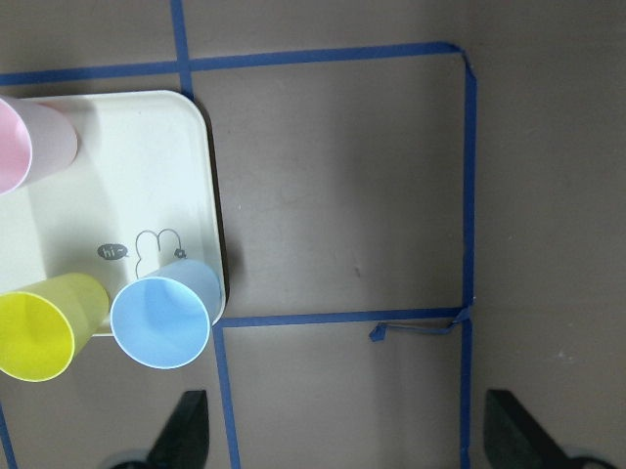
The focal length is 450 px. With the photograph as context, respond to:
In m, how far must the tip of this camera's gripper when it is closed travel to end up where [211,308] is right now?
0.23

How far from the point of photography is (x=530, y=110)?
38.4 centimetres

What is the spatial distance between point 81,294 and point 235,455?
231 mm

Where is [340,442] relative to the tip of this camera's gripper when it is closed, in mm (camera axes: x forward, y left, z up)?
(308, -14, -155)

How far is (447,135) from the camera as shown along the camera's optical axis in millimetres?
391

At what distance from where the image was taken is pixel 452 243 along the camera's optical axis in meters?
0.41

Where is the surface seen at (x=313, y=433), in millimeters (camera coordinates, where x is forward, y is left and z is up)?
(466, 2, -203)

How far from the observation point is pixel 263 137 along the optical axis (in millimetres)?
395

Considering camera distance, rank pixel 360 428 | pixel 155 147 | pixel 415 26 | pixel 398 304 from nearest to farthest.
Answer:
pixel 415 26 → pixel 155 147 → pixel 398 304 → pixel 360 428

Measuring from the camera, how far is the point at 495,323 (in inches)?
17.04

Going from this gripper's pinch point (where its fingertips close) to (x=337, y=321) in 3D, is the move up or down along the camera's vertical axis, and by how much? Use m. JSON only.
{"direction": "down", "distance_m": 0.025}

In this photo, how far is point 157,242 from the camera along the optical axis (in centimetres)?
42.0

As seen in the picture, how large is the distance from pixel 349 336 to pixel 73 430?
0.30 metres

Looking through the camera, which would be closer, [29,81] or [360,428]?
[29,81]

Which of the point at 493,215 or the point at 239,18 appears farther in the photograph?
the point at 493,215

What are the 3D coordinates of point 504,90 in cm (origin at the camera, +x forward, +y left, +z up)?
(38.1, -15.9, 12.3)

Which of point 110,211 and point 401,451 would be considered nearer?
point 110,211

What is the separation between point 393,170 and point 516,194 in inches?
4.40

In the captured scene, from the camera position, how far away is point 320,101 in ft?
1.27

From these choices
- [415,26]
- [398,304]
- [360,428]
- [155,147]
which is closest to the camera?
[415,26]

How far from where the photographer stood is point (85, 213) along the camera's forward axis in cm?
41.5

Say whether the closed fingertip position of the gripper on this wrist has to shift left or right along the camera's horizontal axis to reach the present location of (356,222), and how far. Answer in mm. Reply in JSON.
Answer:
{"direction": "right", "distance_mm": 25}

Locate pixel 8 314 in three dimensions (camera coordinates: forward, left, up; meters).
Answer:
(0.374, 0.254, -0.064)

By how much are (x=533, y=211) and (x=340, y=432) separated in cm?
28.7

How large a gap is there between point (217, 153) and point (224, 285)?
12.0 cm

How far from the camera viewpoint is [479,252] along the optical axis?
1.365ft

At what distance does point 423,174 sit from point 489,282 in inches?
4.78
